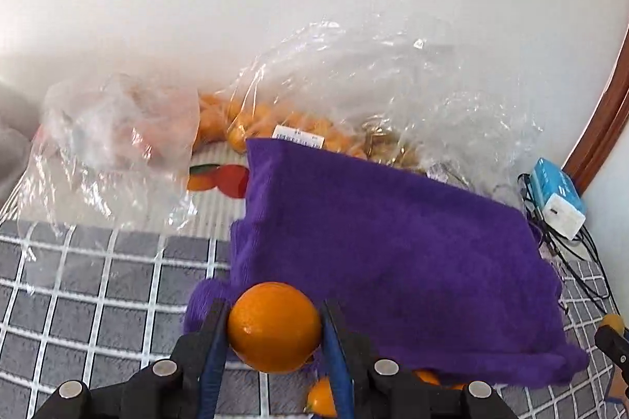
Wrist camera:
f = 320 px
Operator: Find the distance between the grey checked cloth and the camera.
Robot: The distance between the lens and the grey checked cloth is 21.0 centimetres.
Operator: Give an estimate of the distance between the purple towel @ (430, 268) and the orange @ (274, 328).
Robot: The straight-line distance between the purple towel @ (430, 268) and the orange @ (274, 328) is 23.5 centimetres.
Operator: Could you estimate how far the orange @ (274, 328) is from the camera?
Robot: From where the picture was taken, the orange @ (274, 328) is about 10.3 centimetres away.
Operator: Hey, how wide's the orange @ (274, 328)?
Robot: In reality, the orange @ (274, 328) is 3.2 centimetres wide.
